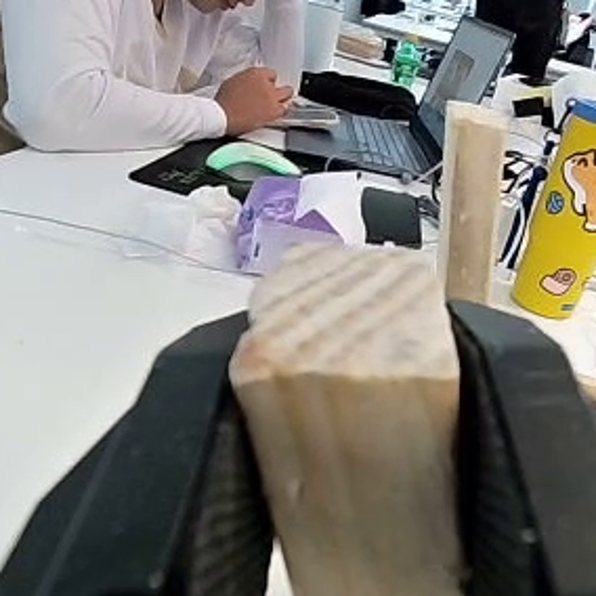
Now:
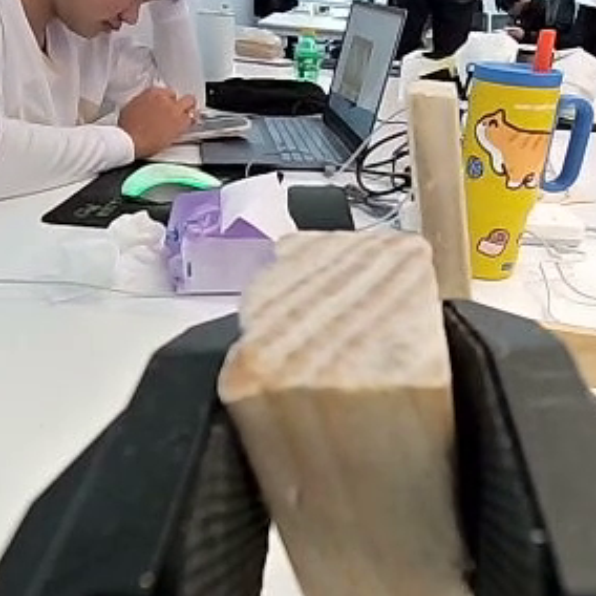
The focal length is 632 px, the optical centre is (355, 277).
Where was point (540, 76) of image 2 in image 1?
out of view
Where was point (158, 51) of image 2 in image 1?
[264, 34]
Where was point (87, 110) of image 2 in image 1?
[186, 79]
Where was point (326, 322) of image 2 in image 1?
moved
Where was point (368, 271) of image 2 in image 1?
moved
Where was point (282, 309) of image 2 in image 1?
moved
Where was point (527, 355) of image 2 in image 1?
on the gripper
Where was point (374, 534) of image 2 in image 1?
moved
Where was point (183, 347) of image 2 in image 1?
on the gripper
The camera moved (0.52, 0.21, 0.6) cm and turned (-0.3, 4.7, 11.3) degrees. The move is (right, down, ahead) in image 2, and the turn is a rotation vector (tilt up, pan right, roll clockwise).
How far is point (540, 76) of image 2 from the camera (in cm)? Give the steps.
In image 1: out of view, so can't triangulate
Depth ≈ 49.0 cm
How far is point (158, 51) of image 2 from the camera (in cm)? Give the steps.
In image 1: (264, 34)
Lens distortion: small
Without the rotation = (264, 34) rotated by (0.3, -4.7, -11.3) degrees = (163, 54)
Parallax in x = 163 − 158 = 5 px, too small to triangulate
Depth ≈ 100.7 cm
